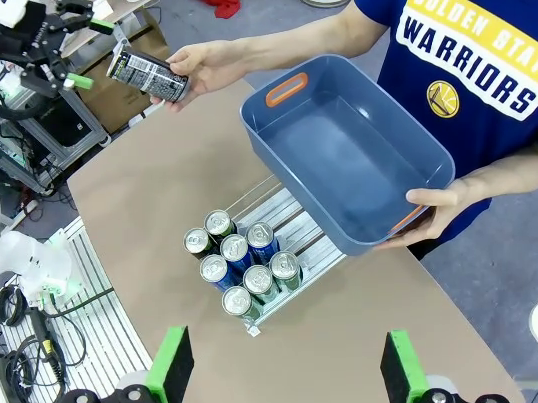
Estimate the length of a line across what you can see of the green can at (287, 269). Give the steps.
Physical size: about 4.9 cm
Edge pixels: (274, 277), (299, 264)
Size in the image = sqrt((299 - 274)^2 + (277 - 264)^2) = 28 px
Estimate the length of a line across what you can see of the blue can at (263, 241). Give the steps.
Physical size: about 4.5 cm
Edge pixels: (252, 249), (273, 235)
Size in the image = sqrt((273 - 252)^2 + (249 - 235)^2) = 25 px
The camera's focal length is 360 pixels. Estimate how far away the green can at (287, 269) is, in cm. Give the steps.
Distance = focal length * physical size / size in the image = 360 * 4.9 / 28 = 63.0 cm
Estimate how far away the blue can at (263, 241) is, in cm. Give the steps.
Distance = focal length * physical size / size in the image = 360 * 4.5 / 25 = 64.8 cm
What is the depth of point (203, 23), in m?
2.301
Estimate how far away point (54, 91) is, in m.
0.380
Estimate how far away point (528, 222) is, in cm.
162.6
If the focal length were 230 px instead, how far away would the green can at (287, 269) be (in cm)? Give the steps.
Distance = focal length * physical size / size in the image = 230 * 4.9 / 28 = 40.2 cm
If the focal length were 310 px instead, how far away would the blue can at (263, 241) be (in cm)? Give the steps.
Distance = focal length * physical size / size in the image = 310 * 4.5 / 25 = 55.8 cm
